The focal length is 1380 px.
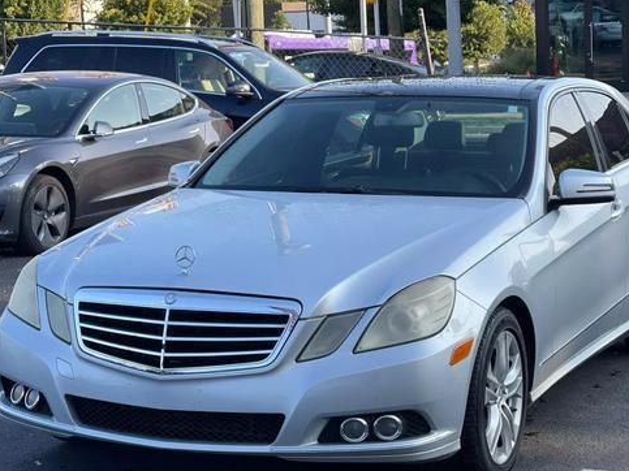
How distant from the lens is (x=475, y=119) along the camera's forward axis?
256 inches

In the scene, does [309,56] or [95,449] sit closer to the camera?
[95,449]

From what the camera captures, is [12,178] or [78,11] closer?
[12,178]

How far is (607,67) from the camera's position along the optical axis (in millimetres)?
32126

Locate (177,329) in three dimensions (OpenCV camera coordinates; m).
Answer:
(-0.48, 0.33, 4.90)

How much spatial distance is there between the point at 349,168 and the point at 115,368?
1.84 metres

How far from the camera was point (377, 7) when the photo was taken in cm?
3425

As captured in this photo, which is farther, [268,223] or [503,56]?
[503,56]

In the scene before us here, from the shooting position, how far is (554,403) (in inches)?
261

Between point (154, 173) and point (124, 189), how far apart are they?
0.40 meters

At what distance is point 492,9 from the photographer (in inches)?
2030

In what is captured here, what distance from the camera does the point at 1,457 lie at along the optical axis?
19.1ft

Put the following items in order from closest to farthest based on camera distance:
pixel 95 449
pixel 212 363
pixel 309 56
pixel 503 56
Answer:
pixel 212 363 < pixel 95 449 < pixel 309 56 < pixel 503 56

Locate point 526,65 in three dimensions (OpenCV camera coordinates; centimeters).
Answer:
(545, -436, 3544)

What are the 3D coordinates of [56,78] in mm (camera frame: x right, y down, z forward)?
(-2329, -1418, 12551)

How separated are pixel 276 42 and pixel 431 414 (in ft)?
96.5

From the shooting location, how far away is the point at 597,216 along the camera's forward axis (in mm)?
6416

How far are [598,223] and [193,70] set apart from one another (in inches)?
399

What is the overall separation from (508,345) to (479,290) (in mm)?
372

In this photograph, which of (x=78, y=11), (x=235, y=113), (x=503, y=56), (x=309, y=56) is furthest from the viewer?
(x=78, y=11)

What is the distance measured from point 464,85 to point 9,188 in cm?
525

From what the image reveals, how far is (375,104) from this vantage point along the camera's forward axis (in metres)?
6.65

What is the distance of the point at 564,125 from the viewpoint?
6.66m
